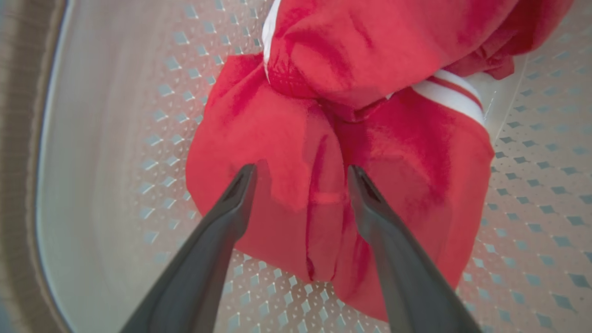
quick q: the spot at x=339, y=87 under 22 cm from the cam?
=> Yes
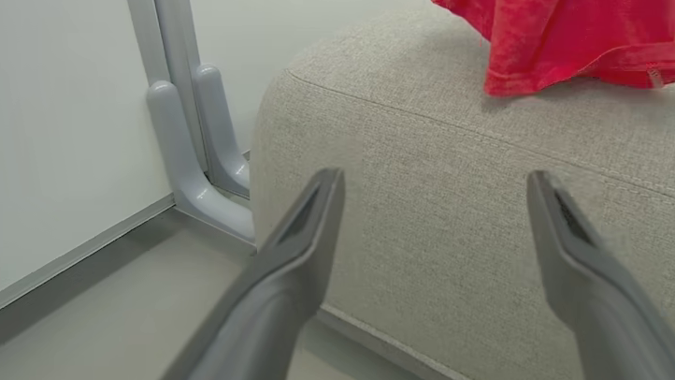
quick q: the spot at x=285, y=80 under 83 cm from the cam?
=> Yes
